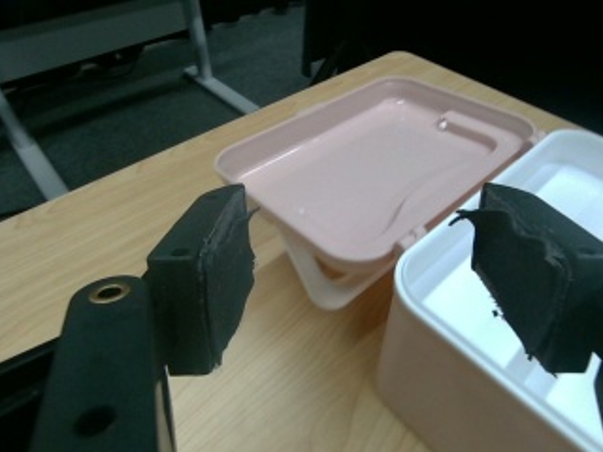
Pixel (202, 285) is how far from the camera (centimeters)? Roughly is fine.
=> 8 cm or so.
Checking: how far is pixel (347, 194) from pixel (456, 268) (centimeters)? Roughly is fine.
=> About 10 cm, straight-line.
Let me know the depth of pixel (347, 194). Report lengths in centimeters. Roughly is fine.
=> Estimated at 30 cm.
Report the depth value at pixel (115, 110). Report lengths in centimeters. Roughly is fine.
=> That's 177 cm.
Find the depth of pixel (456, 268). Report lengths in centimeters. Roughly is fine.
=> Its depth is about 23 cm.
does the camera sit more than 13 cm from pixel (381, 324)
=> yes
